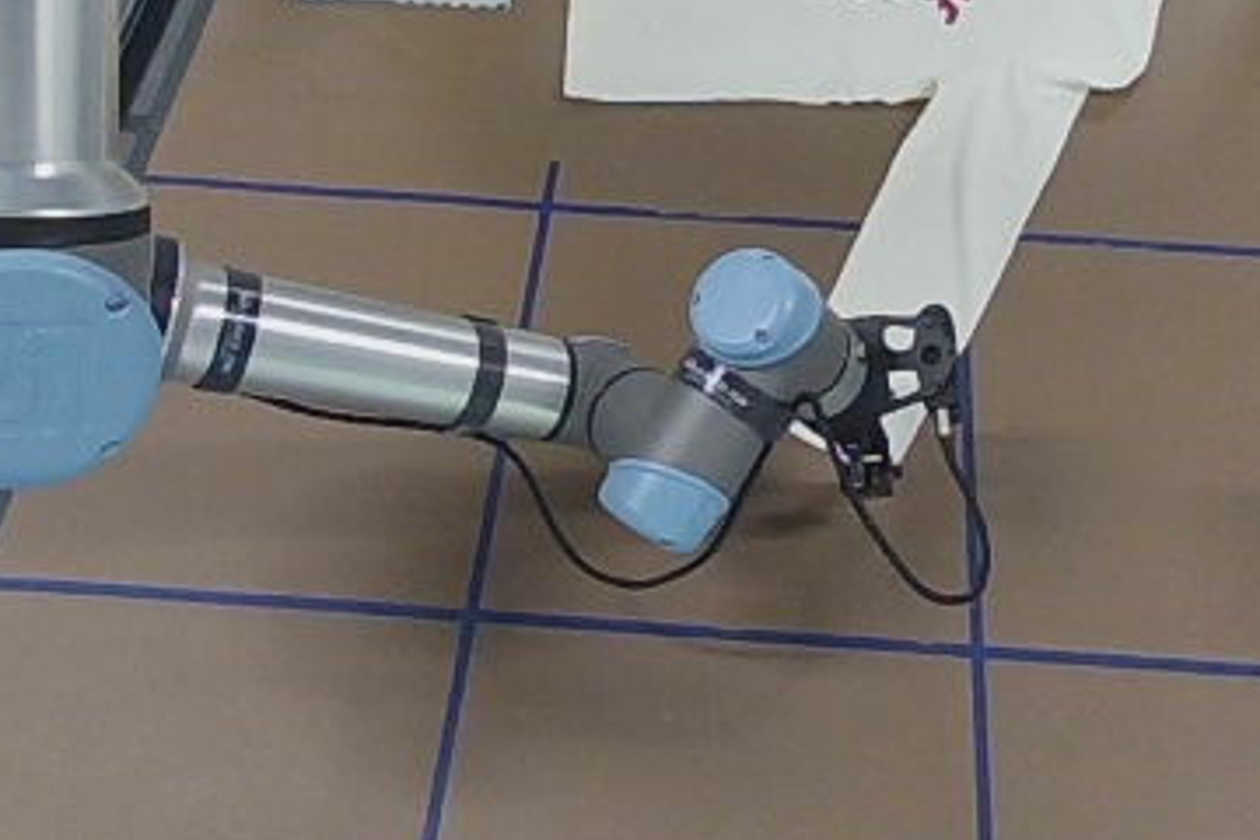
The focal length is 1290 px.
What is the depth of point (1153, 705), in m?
0.983
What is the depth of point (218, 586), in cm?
103.5
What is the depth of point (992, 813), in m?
0.940
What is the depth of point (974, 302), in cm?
119.5
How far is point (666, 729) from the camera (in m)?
0.971
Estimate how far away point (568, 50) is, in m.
1.373
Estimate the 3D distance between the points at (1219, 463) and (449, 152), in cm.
77.5
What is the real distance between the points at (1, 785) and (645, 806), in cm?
47.5
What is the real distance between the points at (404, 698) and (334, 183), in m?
0.516
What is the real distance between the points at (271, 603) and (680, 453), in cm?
42.8
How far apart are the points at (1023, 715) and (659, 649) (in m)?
0.282
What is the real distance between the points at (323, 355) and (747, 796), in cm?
45.2
